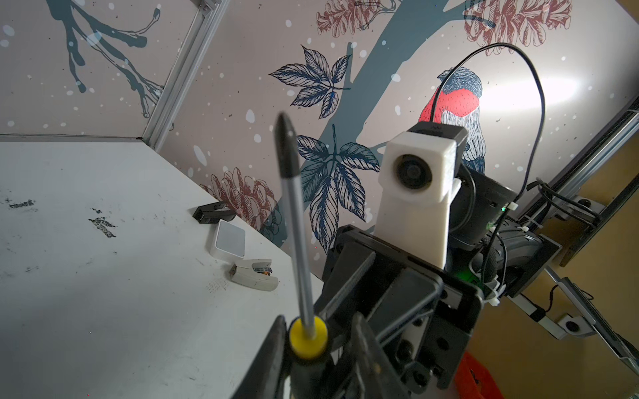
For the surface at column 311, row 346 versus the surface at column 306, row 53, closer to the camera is the surface at column 311, row 346.
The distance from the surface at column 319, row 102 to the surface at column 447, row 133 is 54.7 centimeters.
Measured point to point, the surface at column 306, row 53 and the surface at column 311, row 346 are 66.3 centimeters apart.
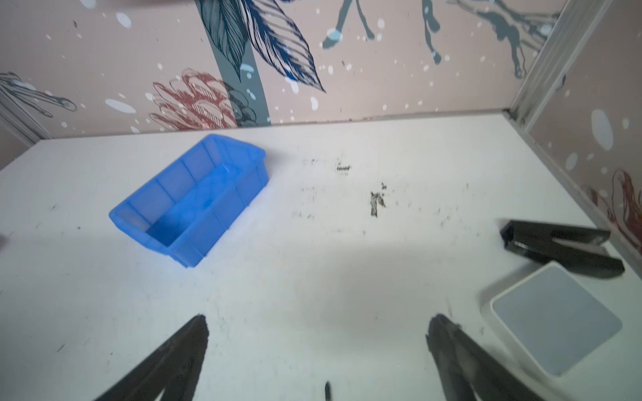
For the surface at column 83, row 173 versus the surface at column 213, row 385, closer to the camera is the surface at column 213, row 385.
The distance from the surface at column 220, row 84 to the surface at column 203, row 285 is 41.3 centimeters.
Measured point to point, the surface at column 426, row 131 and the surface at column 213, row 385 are 50.1 centimeters apart.
